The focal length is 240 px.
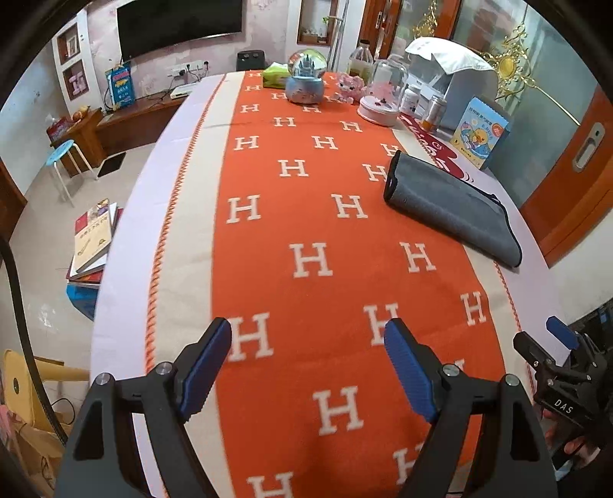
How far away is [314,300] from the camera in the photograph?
0.846 ft

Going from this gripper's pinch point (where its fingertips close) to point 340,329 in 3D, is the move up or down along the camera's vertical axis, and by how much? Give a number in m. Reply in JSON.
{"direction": "down", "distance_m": 0.040}

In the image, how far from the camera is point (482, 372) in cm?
22.2

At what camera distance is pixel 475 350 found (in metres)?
0.238

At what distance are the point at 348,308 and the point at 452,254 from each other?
0.649 feet

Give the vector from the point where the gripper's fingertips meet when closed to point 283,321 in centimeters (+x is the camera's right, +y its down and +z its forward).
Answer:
(-2.2, 3.1, 11.2)

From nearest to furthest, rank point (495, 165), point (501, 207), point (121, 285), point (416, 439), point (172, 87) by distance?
point (416, 439) < point (121, 285) < point (501, 207) < point (495, 165) < point (172, 87)

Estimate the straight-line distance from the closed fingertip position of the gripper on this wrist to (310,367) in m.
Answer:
0.116

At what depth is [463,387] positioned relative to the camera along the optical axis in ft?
0.195

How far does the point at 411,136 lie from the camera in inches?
19.50

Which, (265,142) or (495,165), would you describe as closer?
(265,142)

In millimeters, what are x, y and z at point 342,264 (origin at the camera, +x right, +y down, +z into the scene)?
(46, 6, 285)

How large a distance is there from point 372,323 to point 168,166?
1.374 ft

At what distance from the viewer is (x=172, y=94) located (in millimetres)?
1341

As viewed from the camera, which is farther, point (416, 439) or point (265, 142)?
point (265, 142)

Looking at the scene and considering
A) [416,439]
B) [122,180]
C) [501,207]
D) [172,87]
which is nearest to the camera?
[416,439]

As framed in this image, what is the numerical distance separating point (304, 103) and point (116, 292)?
0.582 meters

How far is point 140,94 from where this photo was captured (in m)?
1.405

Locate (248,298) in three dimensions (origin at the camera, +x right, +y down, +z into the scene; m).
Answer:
(-0.063, 0.042, 0.251)

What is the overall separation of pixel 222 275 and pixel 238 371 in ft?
0.362

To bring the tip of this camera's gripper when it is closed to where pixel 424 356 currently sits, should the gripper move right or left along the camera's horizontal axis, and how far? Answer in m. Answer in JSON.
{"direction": "right", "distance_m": 0.048}

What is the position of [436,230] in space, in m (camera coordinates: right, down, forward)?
(0.211, -0.047, 0.335)

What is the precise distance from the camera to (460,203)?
0.366m

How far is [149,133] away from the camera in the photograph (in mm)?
1504

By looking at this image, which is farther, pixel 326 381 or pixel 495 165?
pixel 495 165

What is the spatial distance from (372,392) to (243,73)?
1005 millimetres

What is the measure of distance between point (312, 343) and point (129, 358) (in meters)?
0.212
